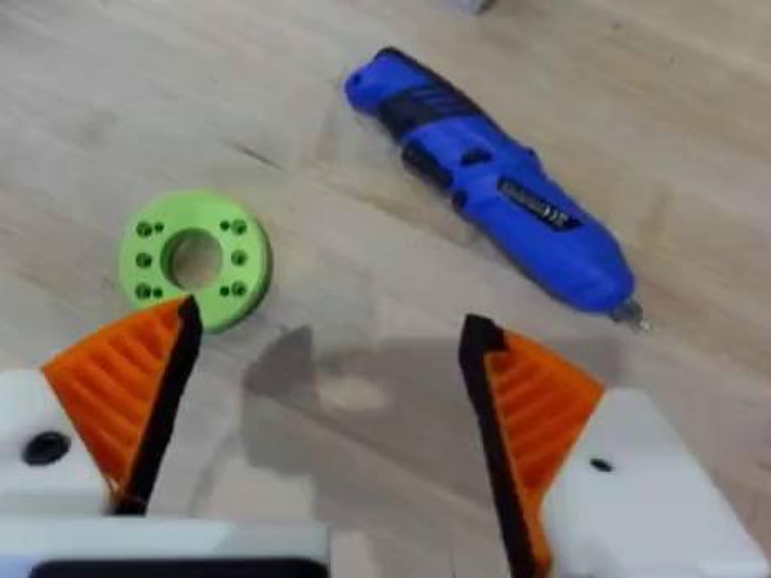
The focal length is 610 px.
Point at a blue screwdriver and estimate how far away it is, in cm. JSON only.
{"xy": [494, 175], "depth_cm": 33.8}
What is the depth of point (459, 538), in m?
0.356
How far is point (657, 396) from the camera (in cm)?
36.1
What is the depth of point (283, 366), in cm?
37.2
